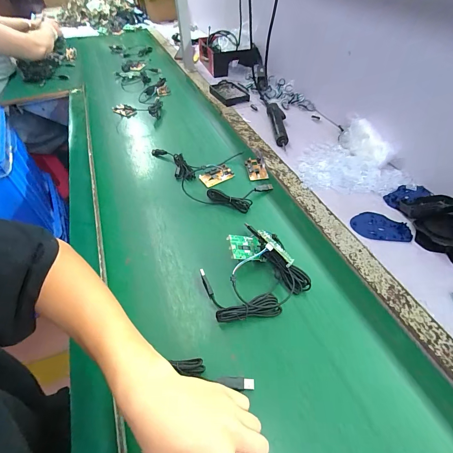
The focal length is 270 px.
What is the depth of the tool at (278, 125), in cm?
78.3
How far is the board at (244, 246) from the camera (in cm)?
46.0
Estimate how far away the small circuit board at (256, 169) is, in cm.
65.2
